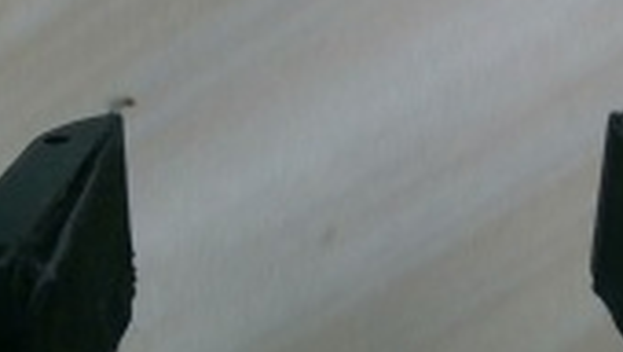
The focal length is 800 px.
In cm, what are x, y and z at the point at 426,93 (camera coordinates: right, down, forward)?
(3.9, -2.8, 26.8)

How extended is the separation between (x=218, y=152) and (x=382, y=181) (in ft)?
0.185

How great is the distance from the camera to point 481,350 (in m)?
0.255

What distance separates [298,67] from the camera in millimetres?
272

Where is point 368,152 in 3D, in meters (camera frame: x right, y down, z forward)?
(0.019, -0.008, 0.267)

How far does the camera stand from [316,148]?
0.881 ft

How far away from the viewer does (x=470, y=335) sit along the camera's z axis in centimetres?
25.6

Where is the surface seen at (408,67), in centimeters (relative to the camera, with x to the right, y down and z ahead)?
(3.3, -3.7, 26.9)

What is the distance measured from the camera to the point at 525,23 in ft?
0.877

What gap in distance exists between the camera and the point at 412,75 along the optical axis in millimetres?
269

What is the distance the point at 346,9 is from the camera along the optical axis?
27.2cm

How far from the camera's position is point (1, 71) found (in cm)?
27.4

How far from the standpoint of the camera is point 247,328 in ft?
0.858
